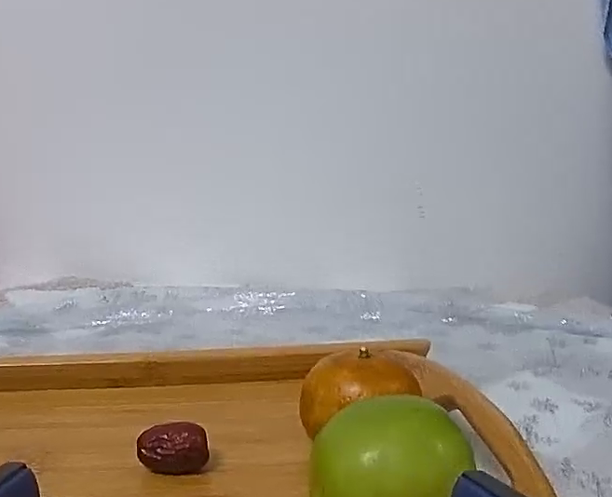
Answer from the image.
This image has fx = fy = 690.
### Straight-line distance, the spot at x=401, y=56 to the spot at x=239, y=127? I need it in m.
0.176 m

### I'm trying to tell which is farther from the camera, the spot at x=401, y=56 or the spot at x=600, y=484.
the spot at x=401, y=56

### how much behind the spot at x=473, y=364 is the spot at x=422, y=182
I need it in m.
0.259 m

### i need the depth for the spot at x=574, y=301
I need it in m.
0.634 m

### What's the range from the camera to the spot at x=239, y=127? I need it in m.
0.679 m

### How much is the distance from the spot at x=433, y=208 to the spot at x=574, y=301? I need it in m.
0.172 m

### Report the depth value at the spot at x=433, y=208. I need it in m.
0.707 m

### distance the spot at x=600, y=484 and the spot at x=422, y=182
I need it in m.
0.446 m

